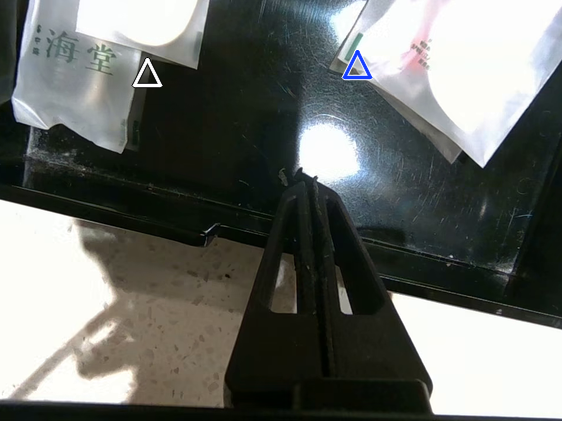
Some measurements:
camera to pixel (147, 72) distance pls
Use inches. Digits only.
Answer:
5.3
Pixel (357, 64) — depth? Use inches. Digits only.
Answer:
5.1
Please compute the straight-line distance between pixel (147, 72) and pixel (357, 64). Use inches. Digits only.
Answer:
2.9
